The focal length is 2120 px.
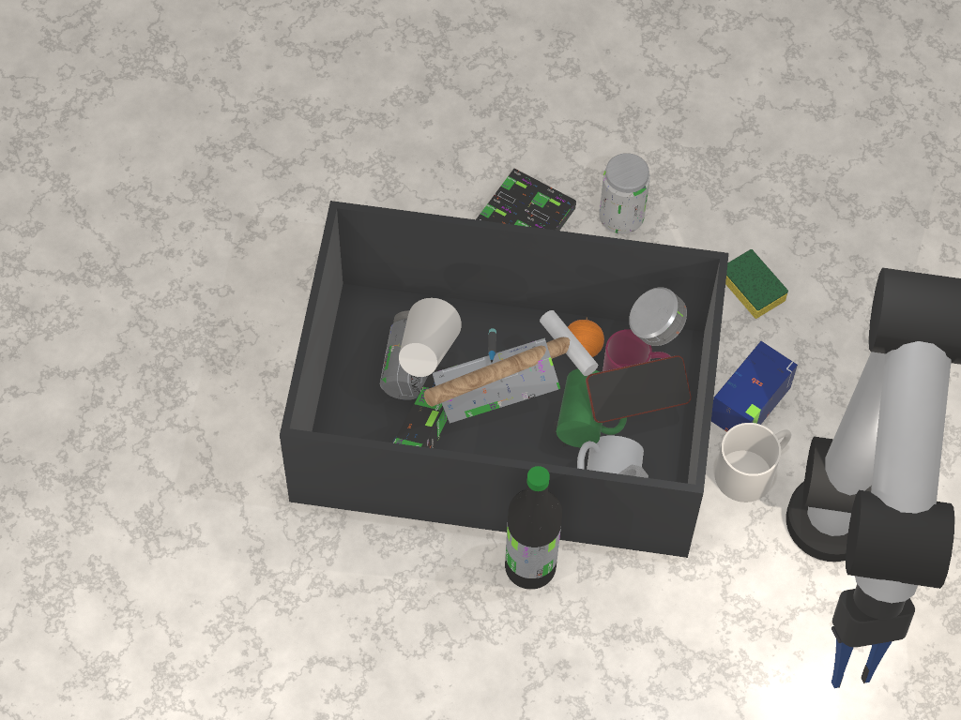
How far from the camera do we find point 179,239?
340.1 cm

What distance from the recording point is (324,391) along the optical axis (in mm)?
3266

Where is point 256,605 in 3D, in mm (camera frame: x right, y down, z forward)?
(-327, 358, 3095)

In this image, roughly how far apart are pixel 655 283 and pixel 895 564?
868mm

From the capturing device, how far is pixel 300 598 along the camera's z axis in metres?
3.101

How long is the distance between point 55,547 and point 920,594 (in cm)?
127.7

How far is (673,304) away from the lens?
10.322ft

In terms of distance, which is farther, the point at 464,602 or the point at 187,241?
the point at 187,241

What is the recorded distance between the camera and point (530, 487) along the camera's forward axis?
2.874m

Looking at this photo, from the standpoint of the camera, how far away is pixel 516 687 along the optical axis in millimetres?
3039

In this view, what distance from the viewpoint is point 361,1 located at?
364.2 cm

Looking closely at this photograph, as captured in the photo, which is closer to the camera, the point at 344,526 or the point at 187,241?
the point at 344,526

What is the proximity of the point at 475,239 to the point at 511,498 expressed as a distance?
409 millimetres

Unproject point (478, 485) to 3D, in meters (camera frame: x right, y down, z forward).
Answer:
(-0.003, 0.179, 3.032)

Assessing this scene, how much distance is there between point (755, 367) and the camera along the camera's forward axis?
3.215m

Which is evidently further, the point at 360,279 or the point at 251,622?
the point at 360,279

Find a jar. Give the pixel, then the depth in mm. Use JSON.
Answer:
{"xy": [624, 193], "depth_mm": 3317}

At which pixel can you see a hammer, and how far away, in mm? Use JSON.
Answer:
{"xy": [518, 363], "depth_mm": 3061}

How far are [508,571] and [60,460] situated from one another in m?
0.701
